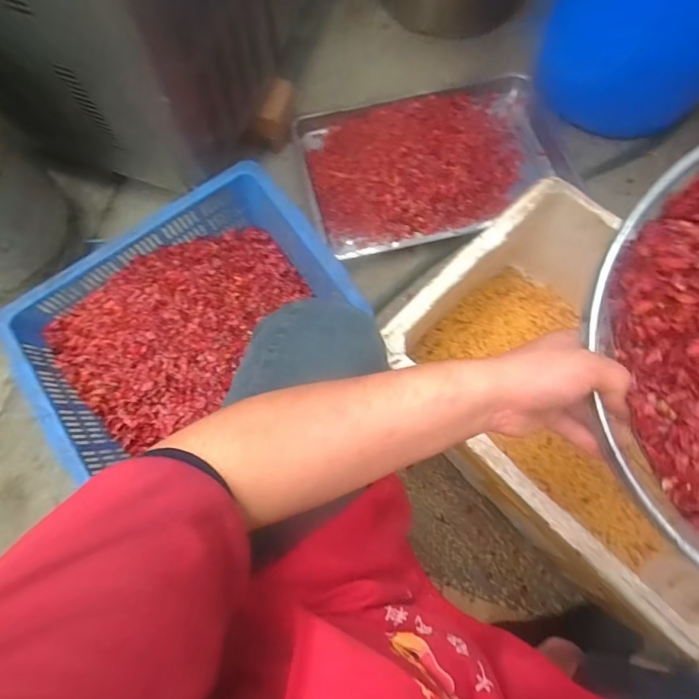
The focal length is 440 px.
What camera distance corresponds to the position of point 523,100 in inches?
42.76

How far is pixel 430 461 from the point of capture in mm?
872

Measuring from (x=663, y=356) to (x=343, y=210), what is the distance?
0.748 metres

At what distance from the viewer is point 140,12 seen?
53.8 cm

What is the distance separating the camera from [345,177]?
3.273ft

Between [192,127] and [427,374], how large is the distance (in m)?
0.663

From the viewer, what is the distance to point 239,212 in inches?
35.02

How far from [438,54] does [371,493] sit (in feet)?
3.935

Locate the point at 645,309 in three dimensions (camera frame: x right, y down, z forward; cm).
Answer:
(25.2, -3.4, 37.5)

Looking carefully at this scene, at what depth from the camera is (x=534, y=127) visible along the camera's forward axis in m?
1.059

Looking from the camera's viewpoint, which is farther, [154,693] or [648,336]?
[648,336]

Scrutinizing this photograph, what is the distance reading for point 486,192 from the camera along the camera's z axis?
995 mm

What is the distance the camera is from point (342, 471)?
0.293 meters

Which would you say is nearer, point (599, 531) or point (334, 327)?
point (334, 327)

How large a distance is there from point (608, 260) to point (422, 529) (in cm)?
66.9

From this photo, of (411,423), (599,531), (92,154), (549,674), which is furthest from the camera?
(92,154)

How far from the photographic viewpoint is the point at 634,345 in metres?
0.380

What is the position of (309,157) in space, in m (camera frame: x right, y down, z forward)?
(-0.094, -0.450, 1.038)

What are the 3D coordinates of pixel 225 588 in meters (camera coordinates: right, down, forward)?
(-0.065, 0.125, 0.231)

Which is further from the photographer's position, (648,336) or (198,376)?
(198,376)

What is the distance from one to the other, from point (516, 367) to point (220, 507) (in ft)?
0.684

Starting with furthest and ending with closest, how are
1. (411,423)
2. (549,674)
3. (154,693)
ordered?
(549,674) > (411,423) > (154,693)

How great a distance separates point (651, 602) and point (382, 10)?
1385 millimetres
